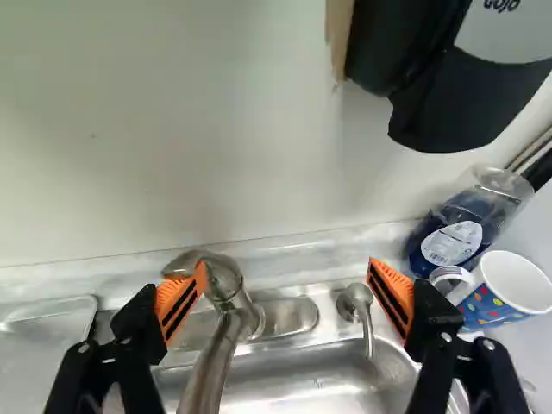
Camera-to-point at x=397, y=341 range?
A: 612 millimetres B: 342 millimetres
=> B
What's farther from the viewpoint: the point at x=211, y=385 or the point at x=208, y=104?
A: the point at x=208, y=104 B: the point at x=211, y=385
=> A
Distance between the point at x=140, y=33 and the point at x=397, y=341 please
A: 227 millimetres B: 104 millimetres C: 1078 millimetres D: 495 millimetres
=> D
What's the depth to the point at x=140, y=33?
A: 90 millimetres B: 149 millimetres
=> B
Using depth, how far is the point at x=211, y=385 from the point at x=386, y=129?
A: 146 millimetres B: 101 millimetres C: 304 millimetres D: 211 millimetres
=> C
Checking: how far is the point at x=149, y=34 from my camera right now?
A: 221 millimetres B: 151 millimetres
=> B
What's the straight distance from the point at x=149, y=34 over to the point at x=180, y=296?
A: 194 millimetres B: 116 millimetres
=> A
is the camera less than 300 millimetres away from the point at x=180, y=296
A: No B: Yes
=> B
